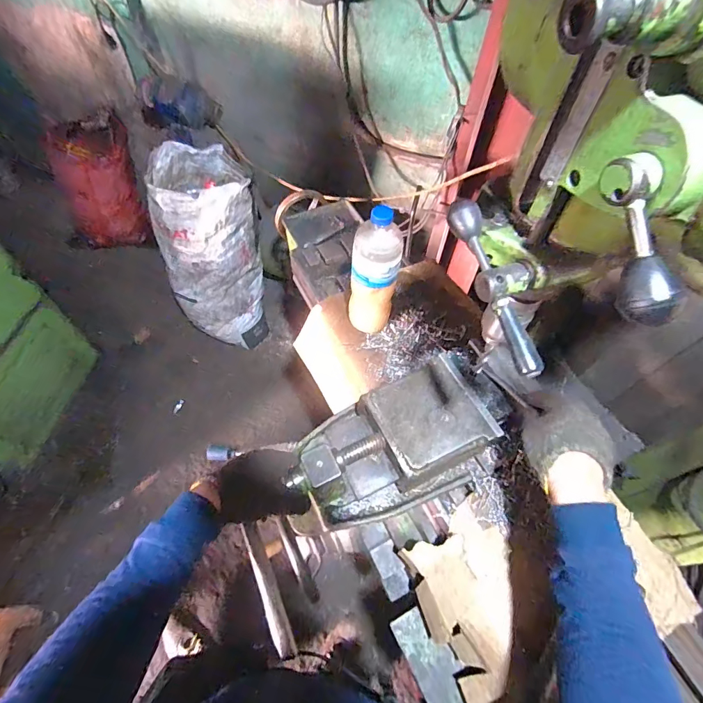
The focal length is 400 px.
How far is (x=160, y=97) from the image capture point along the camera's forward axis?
1.429 m

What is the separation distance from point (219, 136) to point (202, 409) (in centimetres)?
105.5

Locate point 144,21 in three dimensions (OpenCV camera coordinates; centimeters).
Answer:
(-76.9, -122.3, 149.4)

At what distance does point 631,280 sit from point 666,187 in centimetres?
5.0

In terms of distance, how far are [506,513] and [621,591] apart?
8.89 inches

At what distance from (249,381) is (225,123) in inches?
43.10

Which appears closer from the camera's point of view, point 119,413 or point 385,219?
point 385,219

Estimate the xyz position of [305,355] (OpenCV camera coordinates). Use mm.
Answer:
(-93, 8, 817)

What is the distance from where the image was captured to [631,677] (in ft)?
1.109

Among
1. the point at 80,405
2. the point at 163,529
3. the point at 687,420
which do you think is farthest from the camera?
the point at 80,405

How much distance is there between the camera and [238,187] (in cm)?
124.7

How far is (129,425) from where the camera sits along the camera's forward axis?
62.13 inches

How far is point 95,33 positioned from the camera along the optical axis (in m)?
1.534

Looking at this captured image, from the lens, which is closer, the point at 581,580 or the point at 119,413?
the point at 581,580

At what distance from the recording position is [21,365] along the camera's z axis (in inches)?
53.59

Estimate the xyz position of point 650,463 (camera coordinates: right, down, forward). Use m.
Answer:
(0.659, 0.248, 0.887)

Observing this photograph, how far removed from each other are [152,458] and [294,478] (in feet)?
3.992

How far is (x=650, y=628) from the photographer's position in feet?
1.203

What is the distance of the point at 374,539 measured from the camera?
0.743 m

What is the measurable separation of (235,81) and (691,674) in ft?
6.603

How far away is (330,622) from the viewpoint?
4.136 feet

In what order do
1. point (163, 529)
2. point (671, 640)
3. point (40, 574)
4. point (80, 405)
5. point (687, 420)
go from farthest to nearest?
point (80, 405), point (40, 574), point (687, 420), point (671, 640), point (163, 529)

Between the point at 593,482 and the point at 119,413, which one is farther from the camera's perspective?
the point at 119,413
